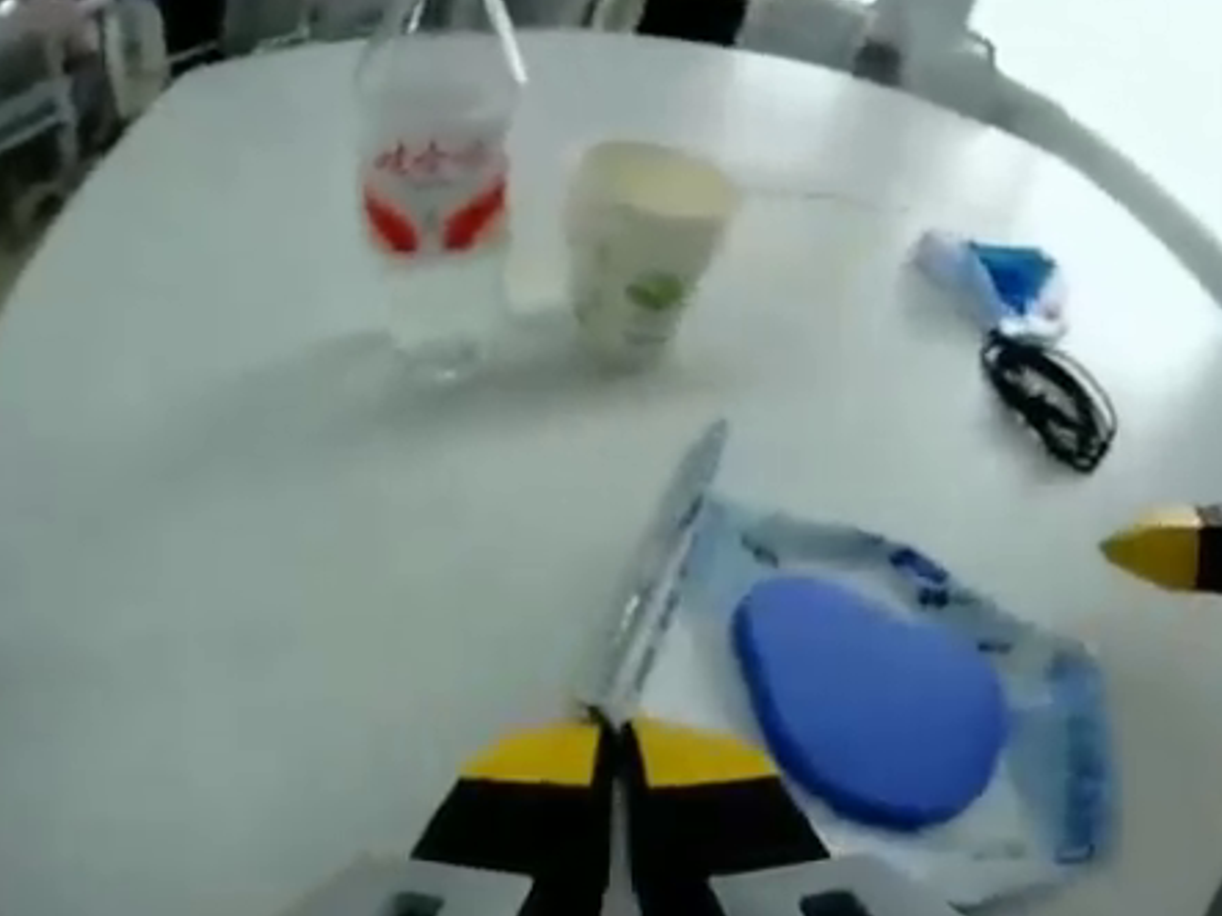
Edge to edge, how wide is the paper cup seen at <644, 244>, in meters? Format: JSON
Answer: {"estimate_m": 0.055}
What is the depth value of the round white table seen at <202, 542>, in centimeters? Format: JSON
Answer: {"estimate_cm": 16.3}
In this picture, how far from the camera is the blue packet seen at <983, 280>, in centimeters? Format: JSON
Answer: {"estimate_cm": 32.5}
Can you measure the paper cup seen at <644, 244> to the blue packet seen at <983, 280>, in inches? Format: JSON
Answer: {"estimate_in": 11.0}
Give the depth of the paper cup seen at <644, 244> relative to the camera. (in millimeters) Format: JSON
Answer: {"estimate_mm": 192}
